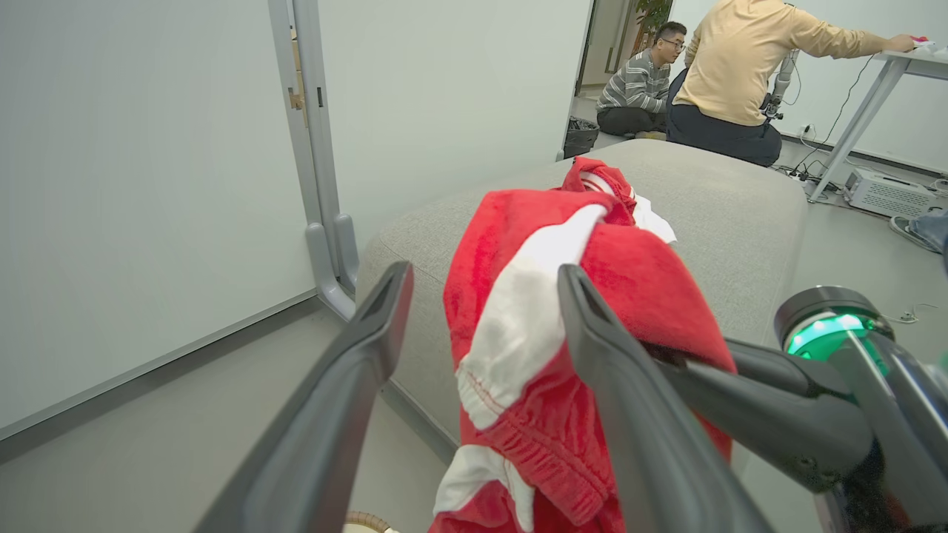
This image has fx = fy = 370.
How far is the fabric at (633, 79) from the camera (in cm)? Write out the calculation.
Physical size ≈ 32.7 cm
Edges: (632, 106), (635, 55)
Size in the image = √((635 - 632)² + (106 - 55)²) = 51 px
Distance from the camera = focal length × physical size / size in the image = 370 × 32.7 / 51 = 237.2 cm
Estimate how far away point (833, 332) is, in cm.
14.5
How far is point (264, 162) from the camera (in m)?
0.635
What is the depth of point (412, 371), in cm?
50.7
